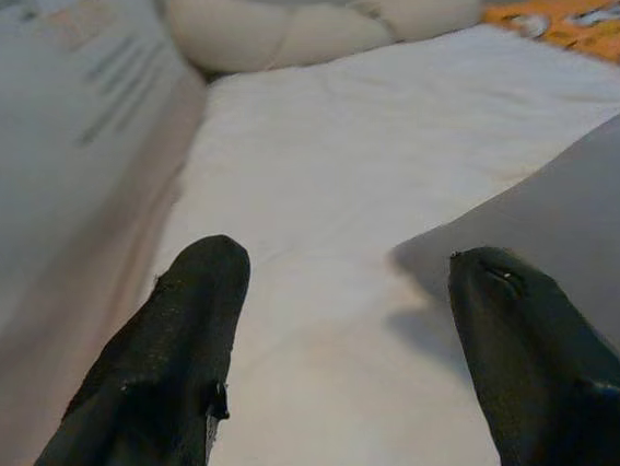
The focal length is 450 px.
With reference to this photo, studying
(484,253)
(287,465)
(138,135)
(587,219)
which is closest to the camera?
(484,253)

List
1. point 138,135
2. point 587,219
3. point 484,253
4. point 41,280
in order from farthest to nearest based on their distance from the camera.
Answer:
point 138,135 → point 41,280 → point 587,219 → point 484,253

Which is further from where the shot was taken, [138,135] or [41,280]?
[138,135]

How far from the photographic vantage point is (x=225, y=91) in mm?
874

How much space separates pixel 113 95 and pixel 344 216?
303mm

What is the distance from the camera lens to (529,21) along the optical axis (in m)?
0.940

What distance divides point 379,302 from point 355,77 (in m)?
0.589

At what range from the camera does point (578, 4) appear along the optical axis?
100.3 cm

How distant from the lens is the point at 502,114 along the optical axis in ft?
2.078

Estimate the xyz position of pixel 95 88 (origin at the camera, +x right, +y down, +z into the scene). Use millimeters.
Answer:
(-234, -158, 485)

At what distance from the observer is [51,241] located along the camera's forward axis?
0.356m

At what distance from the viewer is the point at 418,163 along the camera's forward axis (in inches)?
21.73

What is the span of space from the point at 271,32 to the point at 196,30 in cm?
15.3

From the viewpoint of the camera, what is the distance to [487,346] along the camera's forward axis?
0.275 ft

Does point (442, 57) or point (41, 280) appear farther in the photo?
point (442, 57)

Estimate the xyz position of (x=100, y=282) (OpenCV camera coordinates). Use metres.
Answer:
(-0.189, 0.045, 0.403)

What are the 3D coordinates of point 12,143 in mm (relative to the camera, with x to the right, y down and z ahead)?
(-230, -69, 344)

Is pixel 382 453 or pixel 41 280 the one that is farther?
pixel 41 280

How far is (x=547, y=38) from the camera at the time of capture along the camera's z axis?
0.859 m

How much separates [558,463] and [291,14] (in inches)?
40.00

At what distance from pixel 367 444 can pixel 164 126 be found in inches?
20.03

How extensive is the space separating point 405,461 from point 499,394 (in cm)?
21.1

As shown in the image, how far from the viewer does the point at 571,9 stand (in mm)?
976
